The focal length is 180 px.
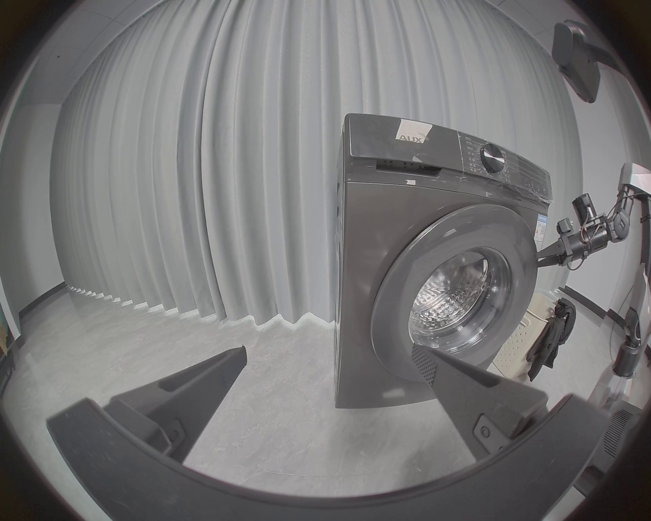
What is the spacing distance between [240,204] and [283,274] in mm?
405

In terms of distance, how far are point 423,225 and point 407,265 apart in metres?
0.08

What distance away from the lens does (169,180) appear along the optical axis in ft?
2.30

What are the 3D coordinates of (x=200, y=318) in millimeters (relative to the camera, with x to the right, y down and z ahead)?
(-811, 379, 968)

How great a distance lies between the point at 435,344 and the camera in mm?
419

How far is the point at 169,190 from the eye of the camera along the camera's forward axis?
722 millimetres

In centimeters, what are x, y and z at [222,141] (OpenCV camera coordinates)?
(-48.6, -56.4, 66.9)

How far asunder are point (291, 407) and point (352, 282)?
555mm

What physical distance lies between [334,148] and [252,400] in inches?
42.26

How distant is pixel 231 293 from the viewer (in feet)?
3.00

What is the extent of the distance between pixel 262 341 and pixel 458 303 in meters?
0.89

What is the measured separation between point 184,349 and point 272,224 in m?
0.81

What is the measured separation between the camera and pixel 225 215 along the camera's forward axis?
794mm

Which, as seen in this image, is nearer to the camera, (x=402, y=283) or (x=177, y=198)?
(x=402, y=283)

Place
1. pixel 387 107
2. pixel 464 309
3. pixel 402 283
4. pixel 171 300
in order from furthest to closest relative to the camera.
1. pixel 171 300
2. pixel 387 107
3. pixel 464 309
4. pixel 402 283

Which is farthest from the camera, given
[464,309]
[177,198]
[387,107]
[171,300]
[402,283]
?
[171,300]

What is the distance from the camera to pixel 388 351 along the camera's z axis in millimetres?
360

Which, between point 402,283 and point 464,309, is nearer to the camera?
point 402,283

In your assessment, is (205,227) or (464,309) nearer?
(464,309)

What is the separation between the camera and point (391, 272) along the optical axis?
29.6 cm

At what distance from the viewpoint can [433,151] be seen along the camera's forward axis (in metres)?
0.24

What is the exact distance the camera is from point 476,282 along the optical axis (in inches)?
17.12

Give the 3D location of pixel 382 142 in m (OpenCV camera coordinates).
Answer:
(0.093, -0.190, 0.245)
